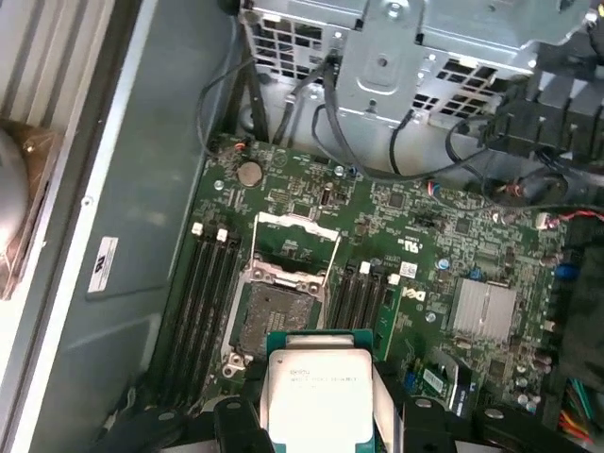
Input: Check whether the distance from the camera to the point at (157, 343) exceeds 60 cm. Format: JSON
Output: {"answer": false}
Input: Distance of the green board at (425, 227) from the lens? Measure in cm. Format: JSON
Output: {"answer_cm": 30.7}
Input: I want to know how far the green board at (425, 227) is from the cpu cover at (299, 223). Measure in cm. Format: JSON
Output: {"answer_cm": 10.3}
Input: How far off is the cpu cover at (299, 223) from whoever took this picture? Measure in cm. Format: JSON
Output: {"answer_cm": 30.9}
